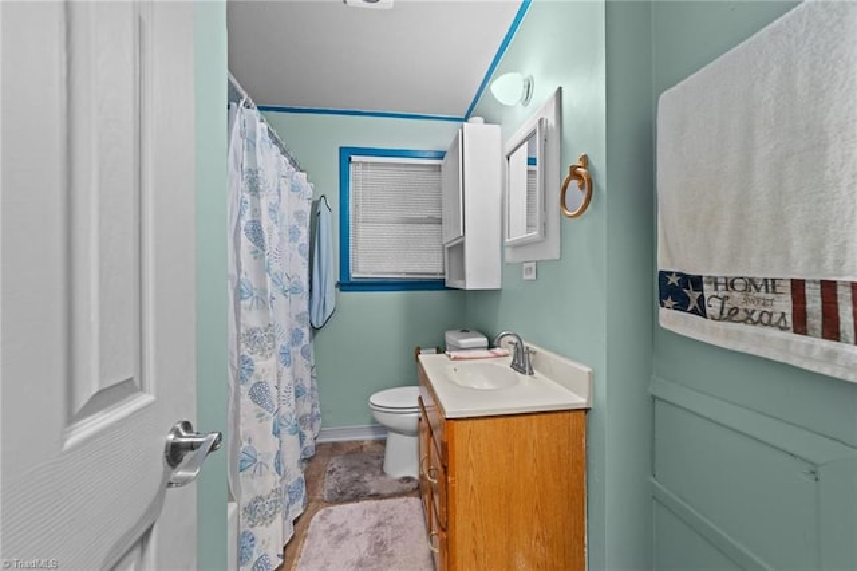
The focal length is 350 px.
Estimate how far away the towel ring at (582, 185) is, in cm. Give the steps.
Endpoints: (582, 154), (574, 218)
Physical span ~ 20.1 cm
Span in the image = sqrt((582 - 574)**2 + (218 - 154)**2) = 64 px
Depth = focal length * physical span / span in the image = 350 * 20.1 / 64 = 109.9 cm
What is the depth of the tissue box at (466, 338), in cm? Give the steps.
Endpoints: (444, 341), (488, 338)
Physical span ~ 25.8 cm
Span in the image = sqrt((488 - 444)**2 + (341 - 338)**2) = 44 px
Depth = focal length * physical span / span in the image = 350 * 25.8 / 44 = 205.2 cm
